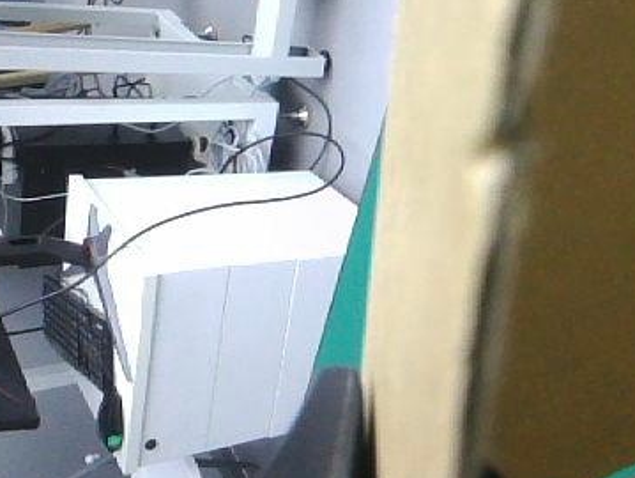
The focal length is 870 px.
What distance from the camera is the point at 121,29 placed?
274.5 cm

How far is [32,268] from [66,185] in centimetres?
44.9

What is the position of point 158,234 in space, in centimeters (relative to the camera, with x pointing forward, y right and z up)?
(168.4, -30.1, 0.9)

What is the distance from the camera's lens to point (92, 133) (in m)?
2.143

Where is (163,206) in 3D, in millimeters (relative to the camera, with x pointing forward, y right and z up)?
(1784, -309, 67)

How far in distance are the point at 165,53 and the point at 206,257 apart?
65.2 centimetres

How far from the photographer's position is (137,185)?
1.833m

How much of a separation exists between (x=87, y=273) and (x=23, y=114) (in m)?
0.410

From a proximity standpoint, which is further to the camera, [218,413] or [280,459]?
[218,413]

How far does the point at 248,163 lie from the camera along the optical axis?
2195mm

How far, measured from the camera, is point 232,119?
2153mm

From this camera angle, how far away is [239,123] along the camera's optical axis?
219.8 cm

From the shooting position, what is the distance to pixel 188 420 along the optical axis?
1.764 meters

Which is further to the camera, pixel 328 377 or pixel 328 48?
pixel 328 48

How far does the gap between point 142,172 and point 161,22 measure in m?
0.746

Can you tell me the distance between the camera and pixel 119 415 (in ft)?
5.736

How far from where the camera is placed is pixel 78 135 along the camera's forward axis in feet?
7.012

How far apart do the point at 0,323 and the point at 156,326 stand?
0.263 meters

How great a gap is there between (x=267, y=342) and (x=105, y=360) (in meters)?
0.327

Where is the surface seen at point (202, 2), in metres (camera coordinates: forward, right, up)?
(2.733, -0.358, 0.740)
